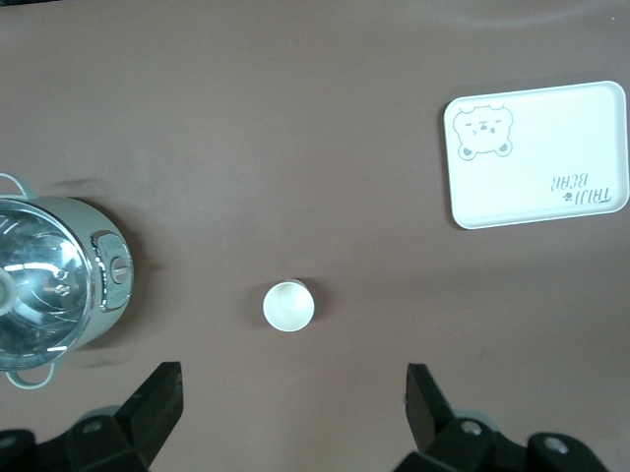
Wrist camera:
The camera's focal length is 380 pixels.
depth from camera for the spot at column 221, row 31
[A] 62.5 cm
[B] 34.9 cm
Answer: A
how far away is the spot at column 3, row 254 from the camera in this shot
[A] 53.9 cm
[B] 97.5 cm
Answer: A
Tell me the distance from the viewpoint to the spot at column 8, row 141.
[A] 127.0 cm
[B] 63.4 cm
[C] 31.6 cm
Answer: B
